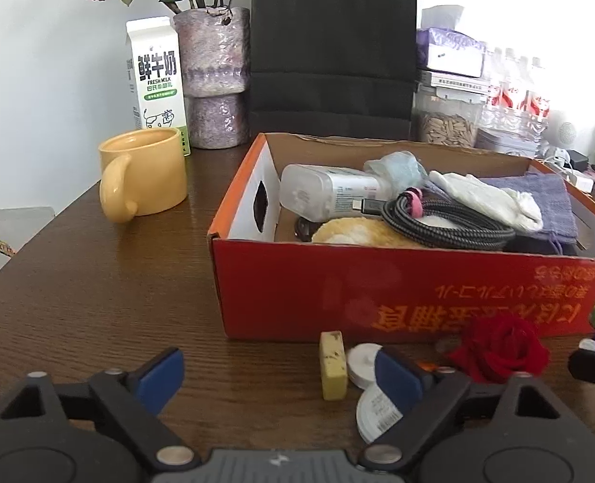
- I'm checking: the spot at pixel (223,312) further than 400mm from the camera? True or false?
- false
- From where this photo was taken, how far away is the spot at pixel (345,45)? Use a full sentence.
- The depth of the spot at pixel (345,45) is 47.8cm.
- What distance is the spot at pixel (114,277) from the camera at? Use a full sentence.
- Looking through the camera, the spot at pixel (114,277) is about 26.0cm away.
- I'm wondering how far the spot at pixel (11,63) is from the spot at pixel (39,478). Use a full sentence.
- The distance from the spot at pixel (39,478) to the spot at pixel (11,63) is 95.2cm.
